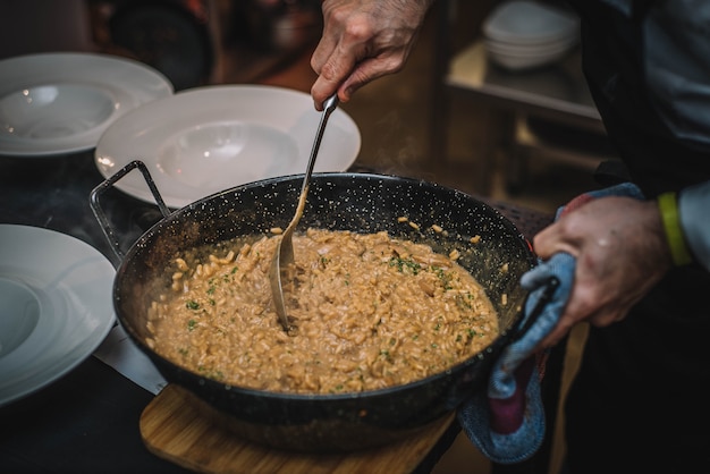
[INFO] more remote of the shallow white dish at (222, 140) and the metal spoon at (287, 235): shallow white dish
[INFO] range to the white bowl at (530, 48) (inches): 68
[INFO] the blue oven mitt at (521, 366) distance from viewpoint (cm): 87
